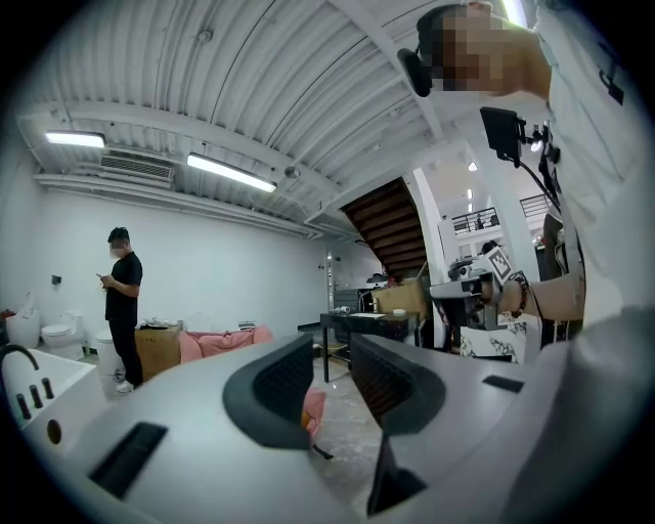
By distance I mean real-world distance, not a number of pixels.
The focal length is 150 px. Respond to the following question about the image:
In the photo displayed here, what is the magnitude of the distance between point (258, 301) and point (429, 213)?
3.30m

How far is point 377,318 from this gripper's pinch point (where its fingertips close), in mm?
1371

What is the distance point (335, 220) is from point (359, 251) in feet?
6.75

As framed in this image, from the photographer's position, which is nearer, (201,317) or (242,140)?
(242,140)

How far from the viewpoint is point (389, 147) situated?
5.900 ft

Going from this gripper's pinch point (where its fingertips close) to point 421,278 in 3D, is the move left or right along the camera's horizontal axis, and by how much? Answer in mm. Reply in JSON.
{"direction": "right", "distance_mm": 1062}

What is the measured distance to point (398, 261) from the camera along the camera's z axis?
363.2 centimetres

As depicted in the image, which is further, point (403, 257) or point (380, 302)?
point (403, 257)

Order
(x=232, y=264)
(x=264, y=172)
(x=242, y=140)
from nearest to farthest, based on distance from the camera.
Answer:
(x=242, y=140), (x=264, y=172), (x=232, y=264)

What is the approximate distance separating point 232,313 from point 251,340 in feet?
6.25

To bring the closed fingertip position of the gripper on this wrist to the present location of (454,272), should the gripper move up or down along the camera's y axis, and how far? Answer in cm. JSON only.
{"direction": "down", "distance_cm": 8.4}

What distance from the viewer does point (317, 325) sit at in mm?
3687

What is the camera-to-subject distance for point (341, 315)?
161.5cm

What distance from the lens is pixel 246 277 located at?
2767mm

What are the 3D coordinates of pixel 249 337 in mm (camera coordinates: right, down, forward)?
(-591, 561, 985)

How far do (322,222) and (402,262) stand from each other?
2.19 m

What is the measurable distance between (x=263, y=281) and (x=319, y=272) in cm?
158.4

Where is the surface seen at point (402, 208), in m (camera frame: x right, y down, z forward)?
(1.320, -0.954, 2.598)

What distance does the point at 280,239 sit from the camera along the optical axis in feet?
11.50

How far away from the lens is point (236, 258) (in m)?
2.72

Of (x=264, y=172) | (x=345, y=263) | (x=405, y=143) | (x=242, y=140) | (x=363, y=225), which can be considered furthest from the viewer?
(x=345, y=263)

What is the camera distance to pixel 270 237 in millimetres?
3327

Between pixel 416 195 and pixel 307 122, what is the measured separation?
1613mm

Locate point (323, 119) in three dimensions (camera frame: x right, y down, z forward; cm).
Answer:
(-7.3, -159.8, 138.6)

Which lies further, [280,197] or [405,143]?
[280,197]

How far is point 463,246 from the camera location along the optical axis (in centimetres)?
548.8

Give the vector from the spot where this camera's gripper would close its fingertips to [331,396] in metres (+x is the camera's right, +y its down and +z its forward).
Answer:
(-0.001, 1.370, 1.196)
